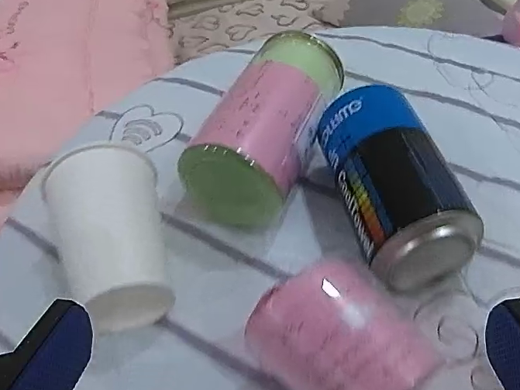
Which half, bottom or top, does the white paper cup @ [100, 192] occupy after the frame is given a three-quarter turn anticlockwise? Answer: Top.
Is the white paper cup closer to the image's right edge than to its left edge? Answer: No.
